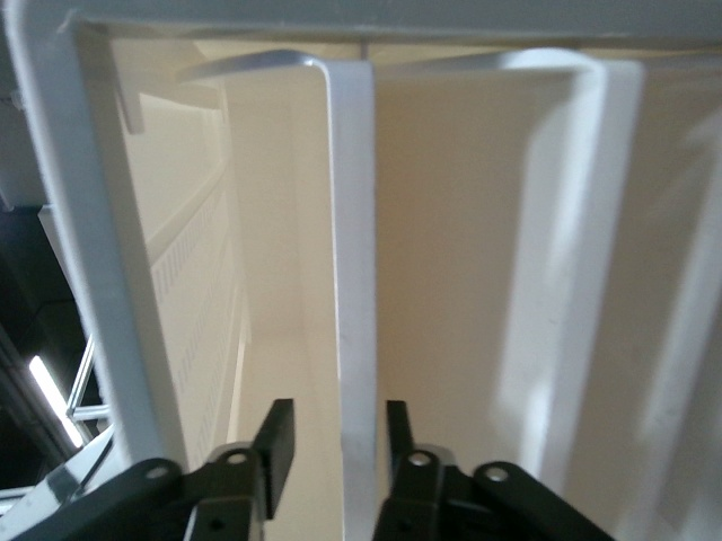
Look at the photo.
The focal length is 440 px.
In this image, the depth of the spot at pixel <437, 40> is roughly 10.9 cm.
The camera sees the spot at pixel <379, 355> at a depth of 20.8 cm.
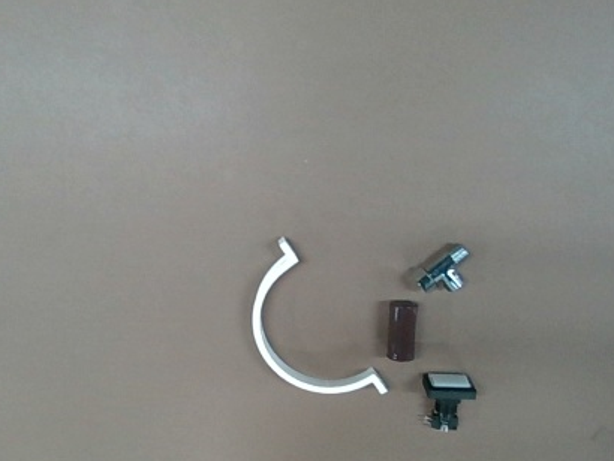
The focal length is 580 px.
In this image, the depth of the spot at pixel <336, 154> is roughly 61.1 cm.
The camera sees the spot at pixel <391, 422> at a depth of 64.8 cm.
